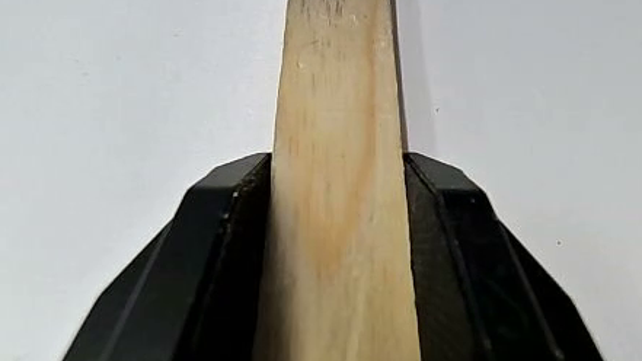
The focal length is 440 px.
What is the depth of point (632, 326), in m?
0.089
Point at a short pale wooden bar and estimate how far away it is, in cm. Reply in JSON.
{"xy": [339, 82], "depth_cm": 10.5}
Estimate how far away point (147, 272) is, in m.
0.061
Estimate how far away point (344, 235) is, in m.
0.086
